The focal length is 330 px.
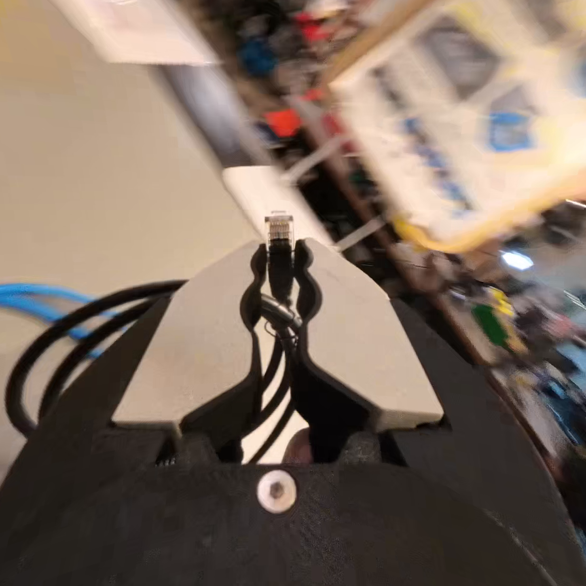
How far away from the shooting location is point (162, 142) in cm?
36.9

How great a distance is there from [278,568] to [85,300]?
0.721ft

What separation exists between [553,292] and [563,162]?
4.933 metres

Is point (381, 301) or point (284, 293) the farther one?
point (284, 293)

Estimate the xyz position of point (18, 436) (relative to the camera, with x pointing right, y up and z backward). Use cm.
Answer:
(-14.4, -7.4, -17.4)

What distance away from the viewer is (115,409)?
0.067 meters

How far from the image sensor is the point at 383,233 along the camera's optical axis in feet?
5.337

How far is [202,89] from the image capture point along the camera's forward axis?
1.652 ft

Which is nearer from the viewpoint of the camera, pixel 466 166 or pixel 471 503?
pixel 471 503

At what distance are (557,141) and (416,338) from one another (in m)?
0.497

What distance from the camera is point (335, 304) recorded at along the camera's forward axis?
94 millimetres

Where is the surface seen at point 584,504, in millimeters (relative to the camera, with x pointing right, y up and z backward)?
(1273, -909, -1552)

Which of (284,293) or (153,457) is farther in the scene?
(284,293)

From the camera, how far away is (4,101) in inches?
9.52

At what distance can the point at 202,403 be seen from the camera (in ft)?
0.224

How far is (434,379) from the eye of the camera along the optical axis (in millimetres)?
74

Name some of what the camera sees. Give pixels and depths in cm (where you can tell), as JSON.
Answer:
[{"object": "paper sheet", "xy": [123, 4], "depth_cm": 43.4}, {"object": "black ethernet cord", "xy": [280, 275]}]

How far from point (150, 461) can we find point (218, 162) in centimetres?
44.6
